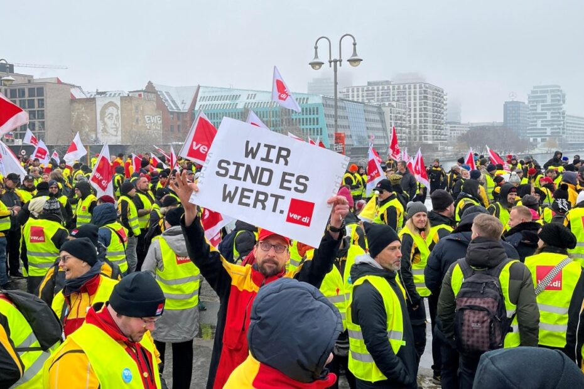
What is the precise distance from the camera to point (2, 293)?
3.08 meters

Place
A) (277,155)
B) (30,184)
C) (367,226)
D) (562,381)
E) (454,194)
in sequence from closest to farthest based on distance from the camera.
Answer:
(562,381)
(277,155)
(367,226)
(30,184)
(454,194)

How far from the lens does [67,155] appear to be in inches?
683

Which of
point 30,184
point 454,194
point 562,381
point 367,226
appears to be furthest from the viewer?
point 454,194

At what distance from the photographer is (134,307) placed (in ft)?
9.75

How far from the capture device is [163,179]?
12594 millimetres

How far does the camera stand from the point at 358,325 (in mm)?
4195

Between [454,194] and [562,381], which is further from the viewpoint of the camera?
[454,194]

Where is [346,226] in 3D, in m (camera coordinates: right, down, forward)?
(0.67, 0.39, 6.77)

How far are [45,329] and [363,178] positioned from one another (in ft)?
52.4

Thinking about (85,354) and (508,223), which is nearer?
(85,354)

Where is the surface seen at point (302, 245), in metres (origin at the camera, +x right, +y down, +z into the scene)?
(0.11, 0.54, 5.82)

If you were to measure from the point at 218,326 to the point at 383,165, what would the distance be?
23191 mm

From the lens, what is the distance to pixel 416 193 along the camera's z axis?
15547 mm

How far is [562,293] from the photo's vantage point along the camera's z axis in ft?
15.2

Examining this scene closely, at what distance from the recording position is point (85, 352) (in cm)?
276

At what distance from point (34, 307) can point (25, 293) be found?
174 millimetres

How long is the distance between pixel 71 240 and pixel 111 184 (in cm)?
581

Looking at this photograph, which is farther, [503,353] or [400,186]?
[400,186]

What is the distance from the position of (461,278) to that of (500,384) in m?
3.23

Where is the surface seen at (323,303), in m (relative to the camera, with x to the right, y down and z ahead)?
(0.11, 0.39, 1.99)

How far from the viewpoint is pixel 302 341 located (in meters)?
1.88

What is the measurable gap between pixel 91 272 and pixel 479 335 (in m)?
2.95
